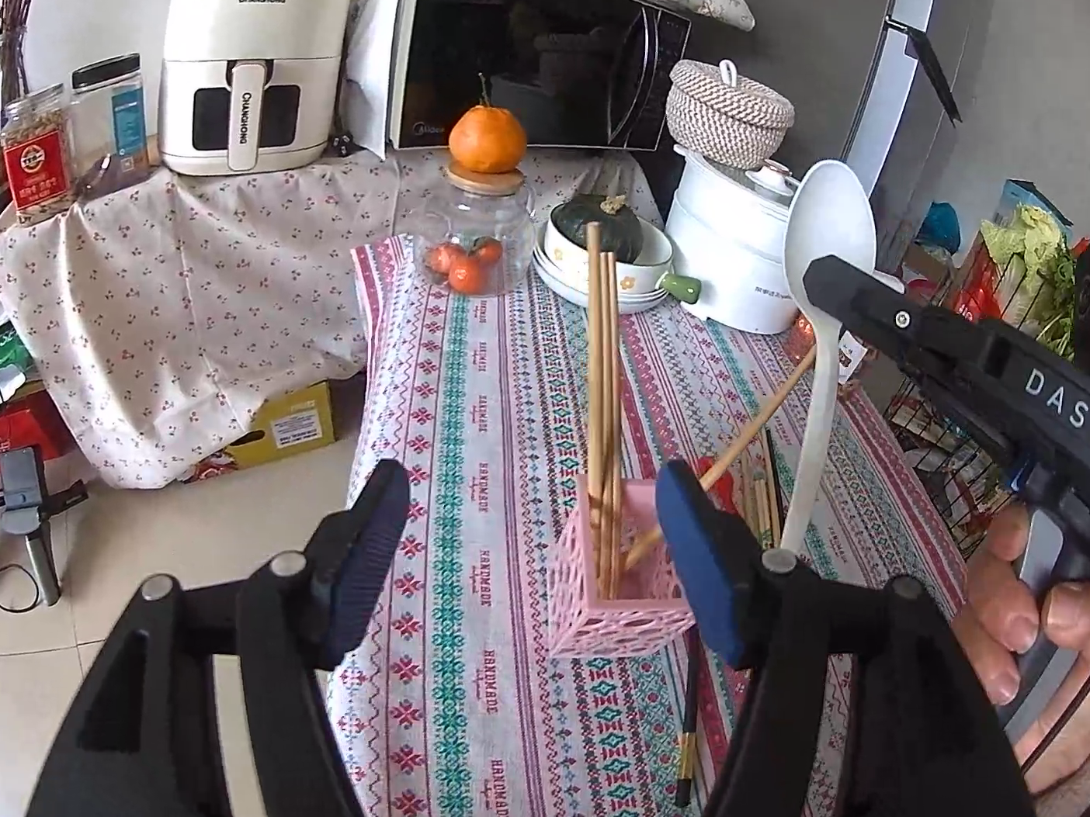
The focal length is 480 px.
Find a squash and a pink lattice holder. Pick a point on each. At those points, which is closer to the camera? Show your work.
Squash: at (619, 222), depth: about 49.6 cm
Pink lattice holder: at (649, 614), depth: about 19.7 cm
Compare the depths: 19.7 < 49.6
Closer: pink lattice holder
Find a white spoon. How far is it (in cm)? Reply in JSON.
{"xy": [821, 232], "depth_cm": 13.7}
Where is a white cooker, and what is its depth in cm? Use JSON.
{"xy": [727, 218], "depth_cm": 48.4}
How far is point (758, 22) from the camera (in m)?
0.636
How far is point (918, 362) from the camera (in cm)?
11.7
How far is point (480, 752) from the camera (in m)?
0.186
